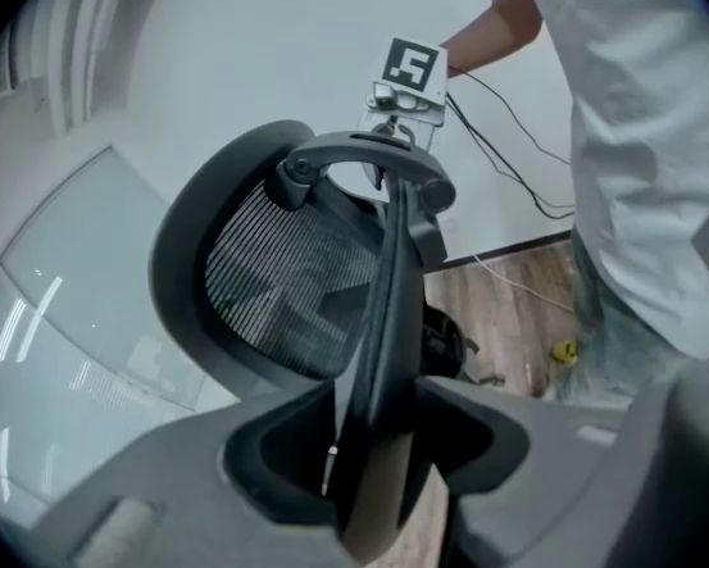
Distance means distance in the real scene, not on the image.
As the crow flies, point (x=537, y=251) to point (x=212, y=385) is 1998 mm.
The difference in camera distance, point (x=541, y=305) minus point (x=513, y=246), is -212 mm.
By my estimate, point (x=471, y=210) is 883 mm from the camera.
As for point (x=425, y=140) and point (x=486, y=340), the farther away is point (x=486, y=340).
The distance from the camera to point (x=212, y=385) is 855 mm.
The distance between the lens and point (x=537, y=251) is 862 mm.
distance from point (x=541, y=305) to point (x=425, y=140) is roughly 1025 mm
